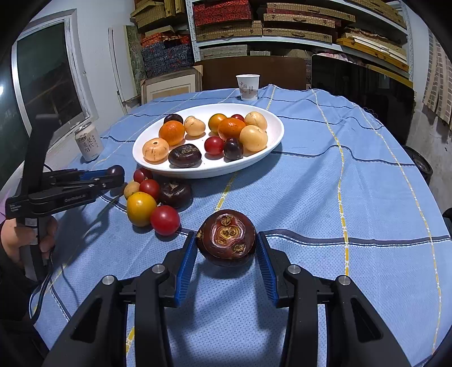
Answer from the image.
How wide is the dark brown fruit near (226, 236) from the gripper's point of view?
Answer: It's about 40 mm across.
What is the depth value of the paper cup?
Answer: That's 441 mm.
